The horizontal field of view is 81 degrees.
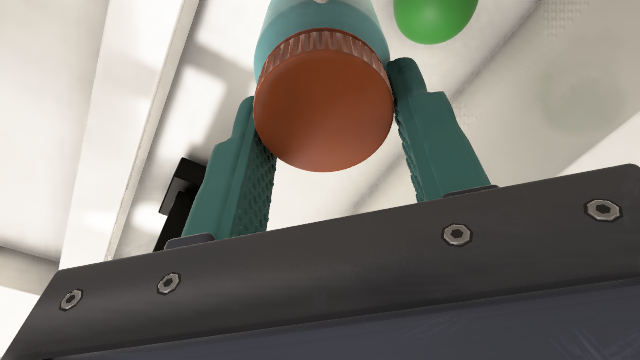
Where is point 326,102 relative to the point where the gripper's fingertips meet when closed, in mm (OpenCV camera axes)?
(-2, 8, -36)

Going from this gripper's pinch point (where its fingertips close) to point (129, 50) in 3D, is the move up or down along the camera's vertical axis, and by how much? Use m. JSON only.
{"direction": "up", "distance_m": 0.053}

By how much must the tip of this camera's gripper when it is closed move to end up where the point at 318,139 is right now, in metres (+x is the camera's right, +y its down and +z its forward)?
(-0.004, 0.018, -0.027)

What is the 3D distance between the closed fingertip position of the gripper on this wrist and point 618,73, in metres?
0.166

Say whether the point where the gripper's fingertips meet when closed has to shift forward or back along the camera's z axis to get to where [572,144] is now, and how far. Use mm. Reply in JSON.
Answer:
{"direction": "forward", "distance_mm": 60}

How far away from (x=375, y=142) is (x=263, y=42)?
53 millimetres

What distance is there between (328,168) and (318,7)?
53mm

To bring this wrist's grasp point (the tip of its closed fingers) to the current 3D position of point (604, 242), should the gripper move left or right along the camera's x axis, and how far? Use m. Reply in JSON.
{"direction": "right", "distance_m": 0.035}

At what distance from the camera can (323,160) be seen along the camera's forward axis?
12.8 centimetres

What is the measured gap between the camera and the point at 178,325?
0.199 feet

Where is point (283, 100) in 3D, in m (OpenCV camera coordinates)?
(-0.011, -0.024, 0.113)

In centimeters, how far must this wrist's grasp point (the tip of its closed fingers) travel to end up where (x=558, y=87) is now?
16.9

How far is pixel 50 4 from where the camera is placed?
10.72 inches

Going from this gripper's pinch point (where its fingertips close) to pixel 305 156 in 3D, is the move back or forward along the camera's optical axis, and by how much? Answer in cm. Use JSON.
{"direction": "back", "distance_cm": 2.2}

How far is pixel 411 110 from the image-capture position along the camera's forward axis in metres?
0.111

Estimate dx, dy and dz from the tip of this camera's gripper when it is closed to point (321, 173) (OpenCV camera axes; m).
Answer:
(-0.002, 0.025, 0.243)

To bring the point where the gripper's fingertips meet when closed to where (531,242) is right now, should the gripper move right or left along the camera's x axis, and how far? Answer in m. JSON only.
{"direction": "right", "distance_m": 0.027}

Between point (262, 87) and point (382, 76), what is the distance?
3.5 cm

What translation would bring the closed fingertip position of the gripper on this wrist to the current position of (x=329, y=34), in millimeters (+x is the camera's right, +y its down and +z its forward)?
(-1, -12, -36)

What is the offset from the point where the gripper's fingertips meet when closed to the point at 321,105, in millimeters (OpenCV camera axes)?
(-3, 9, -35)
